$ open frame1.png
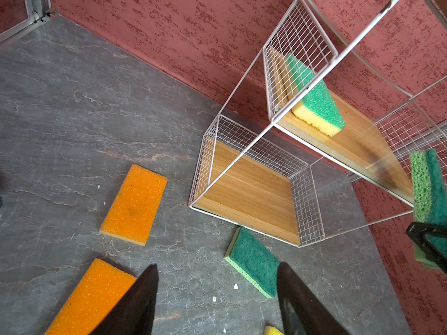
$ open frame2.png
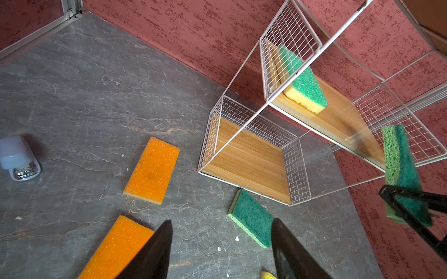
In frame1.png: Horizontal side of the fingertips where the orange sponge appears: left
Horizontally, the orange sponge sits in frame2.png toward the left.
